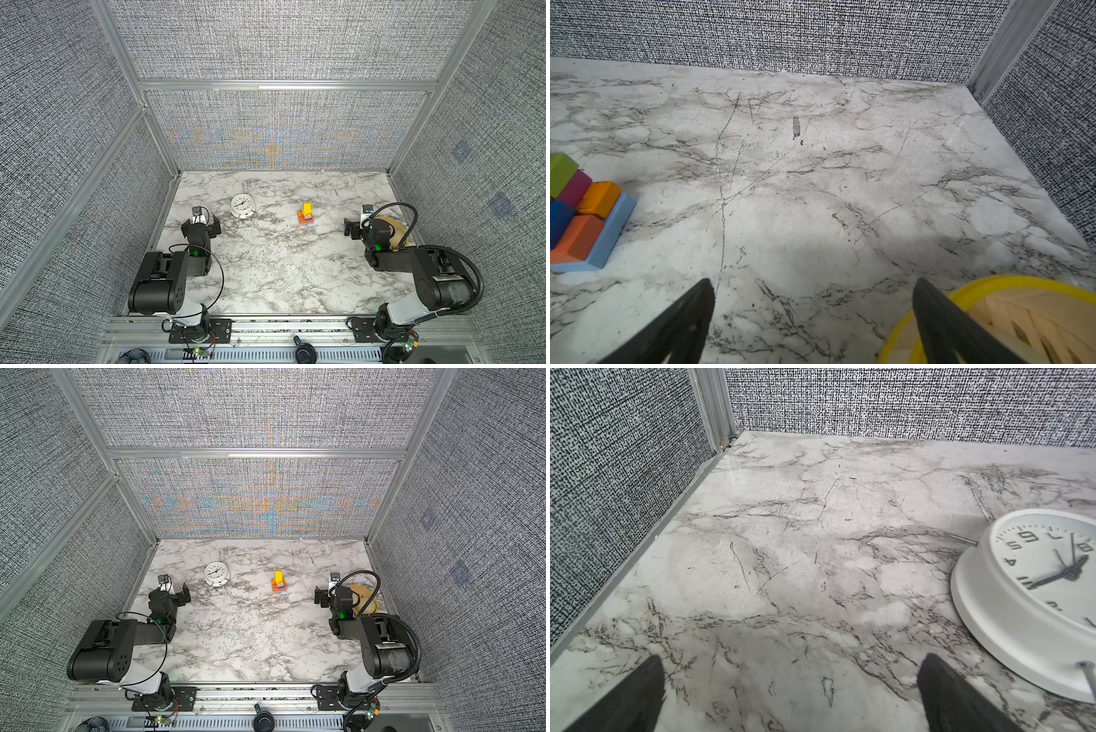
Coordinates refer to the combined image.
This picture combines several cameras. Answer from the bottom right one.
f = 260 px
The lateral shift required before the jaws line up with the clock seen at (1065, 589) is 17 cm right.
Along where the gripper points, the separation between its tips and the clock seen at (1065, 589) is 6 cm.
